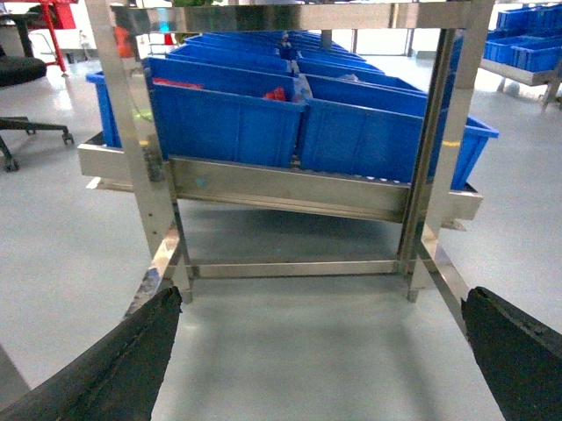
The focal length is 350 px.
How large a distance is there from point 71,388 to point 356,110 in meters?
0.810

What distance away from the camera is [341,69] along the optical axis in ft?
4.782

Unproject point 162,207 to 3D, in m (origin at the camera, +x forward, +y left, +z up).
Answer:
(0.732, 0.258, 0.022)

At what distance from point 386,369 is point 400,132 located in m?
0.541

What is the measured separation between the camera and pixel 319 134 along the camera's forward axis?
834 millimetres

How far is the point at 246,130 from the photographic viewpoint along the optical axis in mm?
816

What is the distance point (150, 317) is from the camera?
85 mm

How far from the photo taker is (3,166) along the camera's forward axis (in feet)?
5.444

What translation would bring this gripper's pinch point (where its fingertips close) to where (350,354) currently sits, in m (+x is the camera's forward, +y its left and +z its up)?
(0.659, -0.131, -0.276)

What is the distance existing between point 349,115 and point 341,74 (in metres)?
0.750

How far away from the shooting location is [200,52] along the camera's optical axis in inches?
54.54

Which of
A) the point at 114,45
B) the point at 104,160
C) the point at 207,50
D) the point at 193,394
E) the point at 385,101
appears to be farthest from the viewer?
the point at 207,50

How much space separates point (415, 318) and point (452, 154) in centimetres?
40.5

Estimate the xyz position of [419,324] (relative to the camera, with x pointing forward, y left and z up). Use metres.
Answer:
(0.832, -0.316, -0.256)

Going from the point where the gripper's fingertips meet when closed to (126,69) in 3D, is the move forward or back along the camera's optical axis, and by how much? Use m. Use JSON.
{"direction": "forward", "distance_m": 0.491}

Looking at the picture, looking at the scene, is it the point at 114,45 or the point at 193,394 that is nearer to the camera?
the point at 114,45

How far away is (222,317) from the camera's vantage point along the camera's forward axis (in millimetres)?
848

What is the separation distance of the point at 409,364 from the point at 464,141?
0.535 m

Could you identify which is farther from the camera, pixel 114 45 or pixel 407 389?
pixel 407 389

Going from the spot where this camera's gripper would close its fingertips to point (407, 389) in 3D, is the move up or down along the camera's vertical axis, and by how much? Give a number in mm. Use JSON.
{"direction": "down", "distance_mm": 320}

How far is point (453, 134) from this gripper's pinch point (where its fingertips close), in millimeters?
667

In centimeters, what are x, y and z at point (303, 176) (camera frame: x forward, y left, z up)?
(83.3, -4.0, 9.7)

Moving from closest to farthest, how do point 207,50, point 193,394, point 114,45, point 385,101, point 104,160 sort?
1. point 114,45
2. point 193,394
3. point 104,160
4. point 385,101
5. point 207,50

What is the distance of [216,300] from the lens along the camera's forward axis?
0.898 metres

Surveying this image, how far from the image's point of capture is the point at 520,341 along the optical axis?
75mm

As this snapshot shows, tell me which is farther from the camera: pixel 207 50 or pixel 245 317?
pixel 207 50

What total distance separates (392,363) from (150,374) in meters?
0.758
